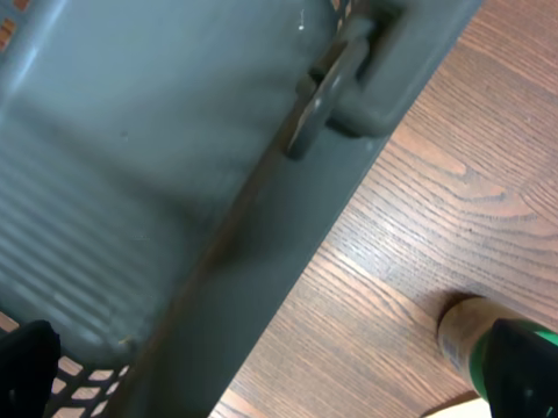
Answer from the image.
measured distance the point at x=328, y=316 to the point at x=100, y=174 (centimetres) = 23
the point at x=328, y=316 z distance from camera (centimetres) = 34
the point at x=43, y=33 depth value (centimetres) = 30
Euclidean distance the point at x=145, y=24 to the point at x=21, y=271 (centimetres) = 24
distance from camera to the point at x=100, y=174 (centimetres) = 31
